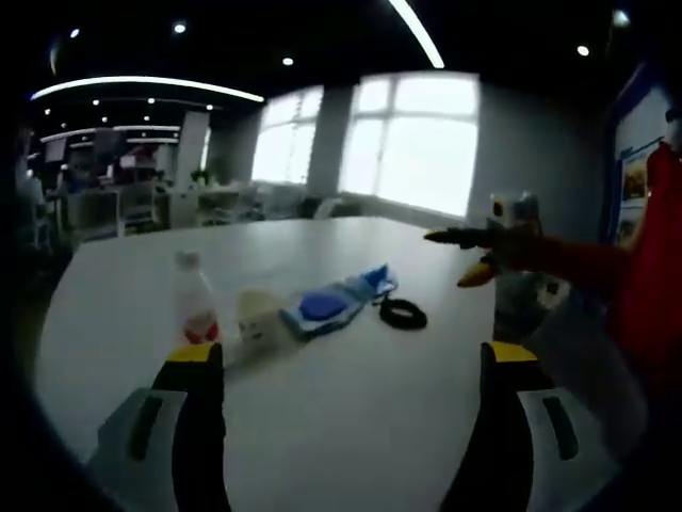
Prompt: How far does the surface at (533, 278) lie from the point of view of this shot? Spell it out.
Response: Five feet.

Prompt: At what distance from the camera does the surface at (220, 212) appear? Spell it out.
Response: Eight feet.

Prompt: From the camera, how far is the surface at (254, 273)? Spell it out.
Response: Two feet.

